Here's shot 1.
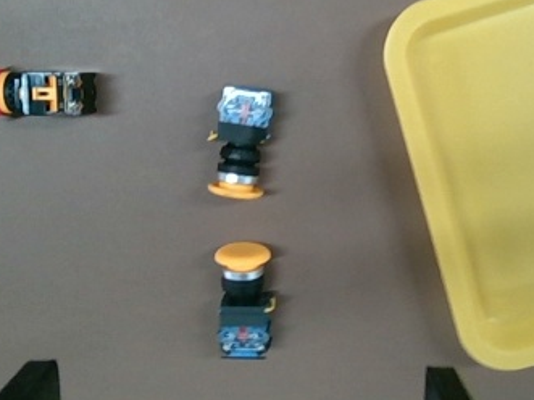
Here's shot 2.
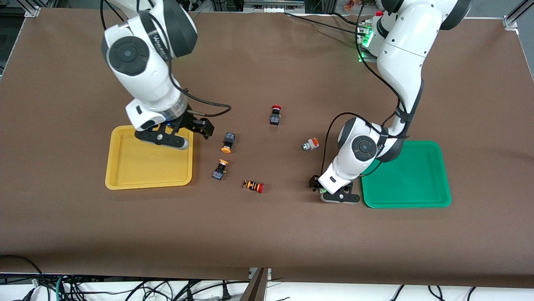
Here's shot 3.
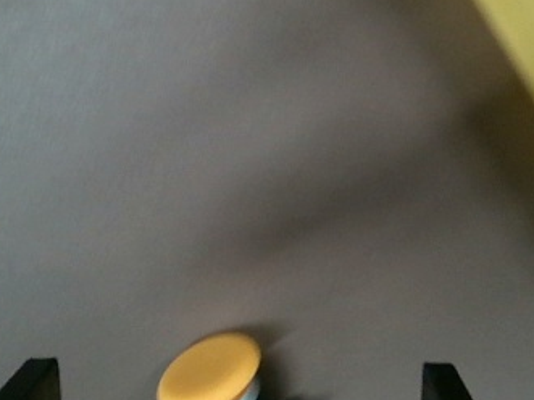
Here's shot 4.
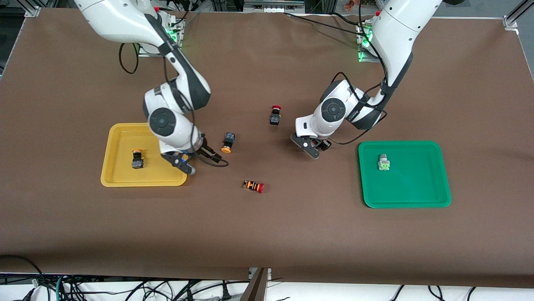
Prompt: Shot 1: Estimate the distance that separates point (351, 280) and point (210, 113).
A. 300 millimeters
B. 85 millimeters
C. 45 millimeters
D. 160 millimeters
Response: D. 160 millimeters

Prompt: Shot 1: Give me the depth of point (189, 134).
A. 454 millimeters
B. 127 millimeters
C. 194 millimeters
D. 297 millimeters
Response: A. 454 millimeters

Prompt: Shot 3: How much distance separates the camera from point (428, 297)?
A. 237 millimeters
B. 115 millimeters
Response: A. 237 millimeters

